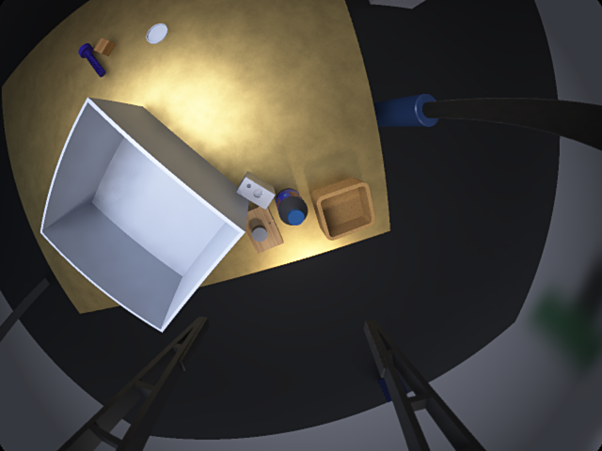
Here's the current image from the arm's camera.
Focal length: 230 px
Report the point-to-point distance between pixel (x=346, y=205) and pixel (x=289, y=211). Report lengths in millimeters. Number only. 186
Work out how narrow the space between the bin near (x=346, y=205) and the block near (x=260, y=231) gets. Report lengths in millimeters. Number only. 96
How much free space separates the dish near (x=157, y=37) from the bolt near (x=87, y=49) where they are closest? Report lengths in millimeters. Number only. 123
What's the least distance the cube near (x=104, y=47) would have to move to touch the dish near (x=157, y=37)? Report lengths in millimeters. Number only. 94
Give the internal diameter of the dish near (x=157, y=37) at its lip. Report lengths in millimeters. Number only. 51
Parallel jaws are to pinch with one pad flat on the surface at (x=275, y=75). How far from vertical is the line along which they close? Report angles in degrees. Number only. 0
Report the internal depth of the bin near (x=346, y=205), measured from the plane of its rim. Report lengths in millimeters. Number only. 50
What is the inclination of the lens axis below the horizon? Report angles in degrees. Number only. 66
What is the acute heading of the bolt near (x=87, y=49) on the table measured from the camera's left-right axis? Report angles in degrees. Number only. 52
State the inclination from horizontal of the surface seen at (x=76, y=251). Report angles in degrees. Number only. 90
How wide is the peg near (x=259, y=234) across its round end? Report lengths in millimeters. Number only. 35
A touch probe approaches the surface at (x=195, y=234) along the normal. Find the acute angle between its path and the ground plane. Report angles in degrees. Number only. 90
